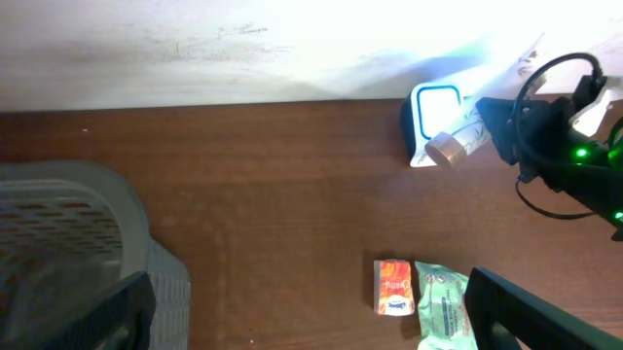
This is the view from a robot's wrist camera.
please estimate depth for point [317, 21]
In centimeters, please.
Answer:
about 42.3 cm
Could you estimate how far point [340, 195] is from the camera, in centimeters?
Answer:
about 53.7 cm
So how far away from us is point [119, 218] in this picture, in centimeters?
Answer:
about 22.1 cm
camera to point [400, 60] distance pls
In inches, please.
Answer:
about 20.1 in
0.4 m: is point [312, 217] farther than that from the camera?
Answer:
yes
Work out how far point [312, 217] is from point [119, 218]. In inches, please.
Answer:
about 13.1 in
